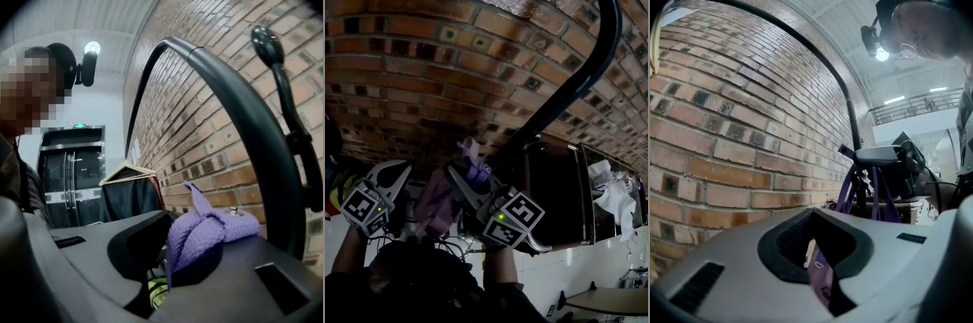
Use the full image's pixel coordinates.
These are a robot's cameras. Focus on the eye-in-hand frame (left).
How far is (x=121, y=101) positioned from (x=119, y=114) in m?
0.66

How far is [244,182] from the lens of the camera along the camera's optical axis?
8.20 inches

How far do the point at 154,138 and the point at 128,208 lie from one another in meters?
0.55

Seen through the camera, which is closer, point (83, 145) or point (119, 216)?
point (119, 216)

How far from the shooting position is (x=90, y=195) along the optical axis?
193.4 cm

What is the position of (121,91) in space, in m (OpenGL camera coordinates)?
(-1.623, 2.747, -3.157)

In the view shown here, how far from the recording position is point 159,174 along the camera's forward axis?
0.70m

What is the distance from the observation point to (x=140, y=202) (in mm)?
660

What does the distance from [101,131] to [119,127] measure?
1.694ft

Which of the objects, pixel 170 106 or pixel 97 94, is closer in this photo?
pixel 170 106

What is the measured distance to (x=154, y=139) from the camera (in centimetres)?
71.2

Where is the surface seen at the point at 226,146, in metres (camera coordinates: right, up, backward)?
(0.199, 0.046, -0.252)

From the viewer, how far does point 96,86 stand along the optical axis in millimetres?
2861

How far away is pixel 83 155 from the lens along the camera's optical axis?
7.019ft

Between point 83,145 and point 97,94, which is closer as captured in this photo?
point 83,145

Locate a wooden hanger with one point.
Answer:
[126,169]

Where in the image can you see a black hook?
(269, 43)

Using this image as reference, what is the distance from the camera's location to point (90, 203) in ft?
6.12

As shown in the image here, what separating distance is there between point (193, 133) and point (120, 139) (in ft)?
8.49
